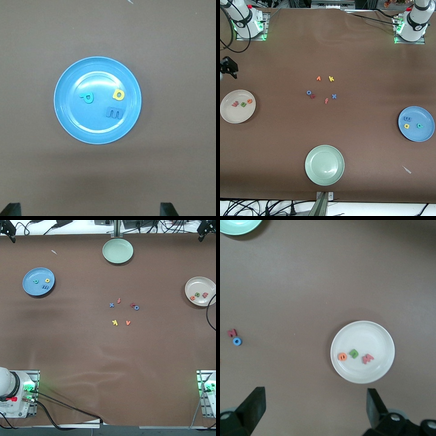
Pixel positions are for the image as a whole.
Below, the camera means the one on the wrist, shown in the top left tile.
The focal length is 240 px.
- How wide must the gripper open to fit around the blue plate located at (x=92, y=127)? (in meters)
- Something like 0.200m.
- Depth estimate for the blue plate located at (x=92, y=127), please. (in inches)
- I'd estimate 21.8in.
